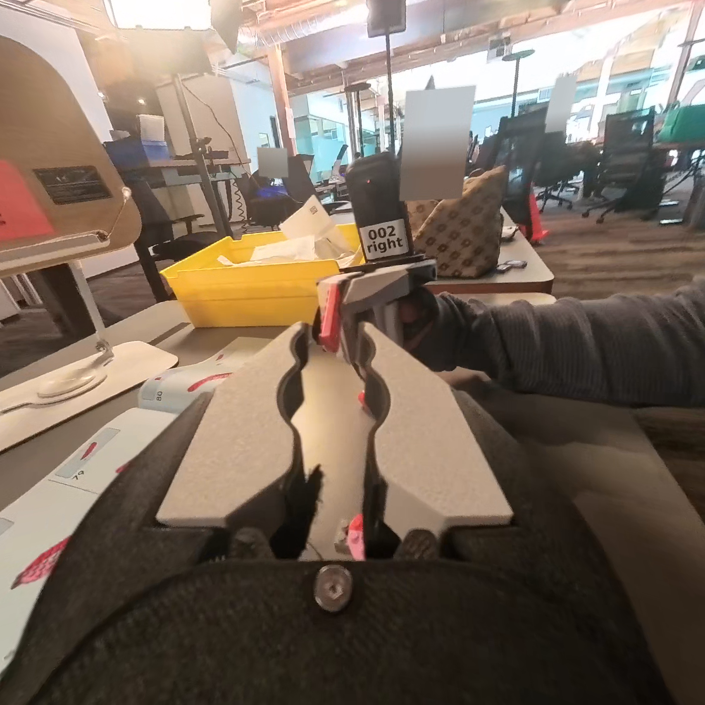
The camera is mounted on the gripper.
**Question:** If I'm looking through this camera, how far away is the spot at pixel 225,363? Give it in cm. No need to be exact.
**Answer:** 43 centimetres.

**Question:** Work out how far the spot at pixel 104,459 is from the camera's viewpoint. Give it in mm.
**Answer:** 276 millimetres.

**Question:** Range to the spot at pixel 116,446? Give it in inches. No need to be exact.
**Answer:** 11 inches.

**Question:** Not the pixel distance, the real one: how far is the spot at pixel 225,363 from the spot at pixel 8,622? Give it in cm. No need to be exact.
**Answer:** 29 centimetres.

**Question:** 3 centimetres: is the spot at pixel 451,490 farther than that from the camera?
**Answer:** Yes.

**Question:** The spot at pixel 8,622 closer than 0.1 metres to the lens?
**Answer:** No.

